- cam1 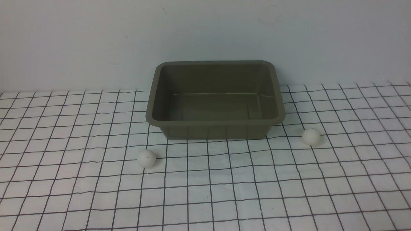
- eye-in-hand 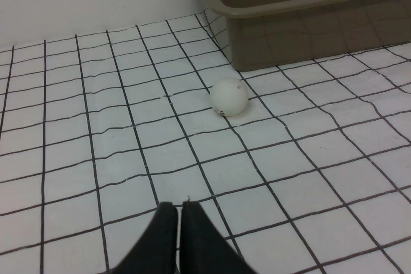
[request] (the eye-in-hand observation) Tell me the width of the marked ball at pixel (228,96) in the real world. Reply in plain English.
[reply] I'd put it at 4.0 centimeters.
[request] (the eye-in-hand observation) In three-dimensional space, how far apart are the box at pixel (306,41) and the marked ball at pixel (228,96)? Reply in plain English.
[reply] approx 13.4 centimeters
